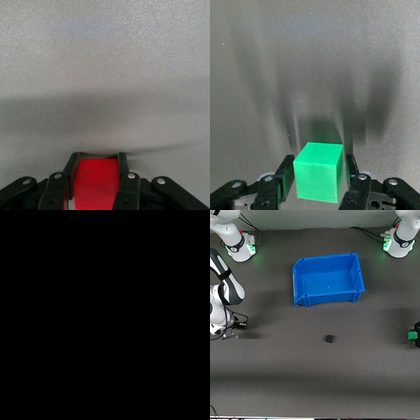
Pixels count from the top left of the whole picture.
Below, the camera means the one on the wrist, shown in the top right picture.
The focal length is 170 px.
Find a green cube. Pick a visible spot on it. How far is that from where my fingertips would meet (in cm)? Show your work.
Where the fingertips would meet: at (320, 170), depth ≈ 16.4 cm
Green cube: at (319, 171), depth ≈ 12.9 cm
Ahead = object depth - fingertip depth = 12.9 - 16.4 = -3.5 cm
Right of the fingertips ≈ 0.1 cm
Down from the fingertips ≈ -1.3 cm
Distance = √(ahead² + right² + down²) = √((-3.5)² + 0.1² + (-1.3)²) = 3.7 cm
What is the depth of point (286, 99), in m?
0.158
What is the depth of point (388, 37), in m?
0.127
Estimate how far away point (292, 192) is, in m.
0.182
